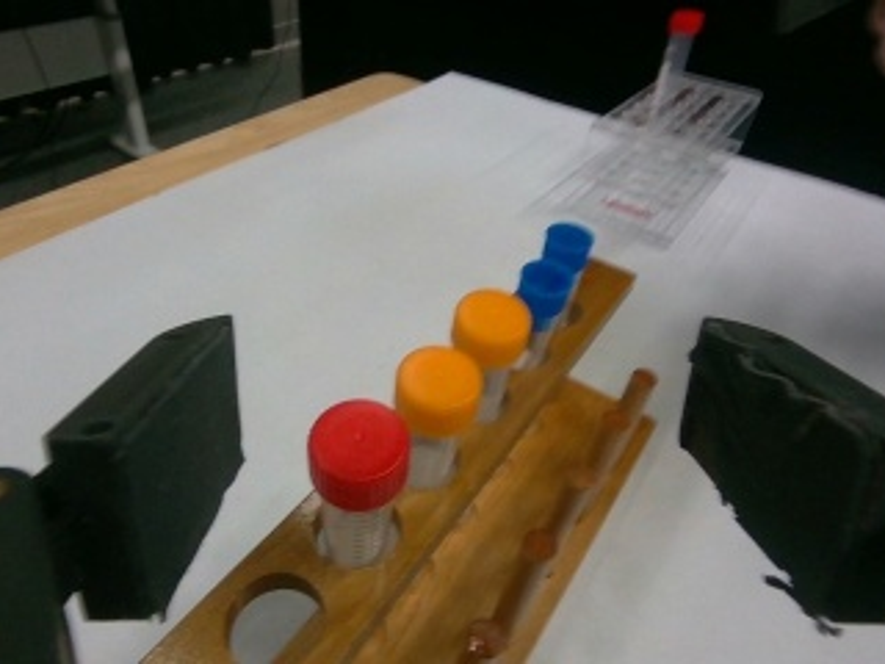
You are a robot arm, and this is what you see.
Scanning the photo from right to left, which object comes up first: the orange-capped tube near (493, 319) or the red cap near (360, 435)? The orange-capped tube.
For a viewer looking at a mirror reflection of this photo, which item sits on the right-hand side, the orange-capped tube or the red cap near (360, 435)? The red cap.
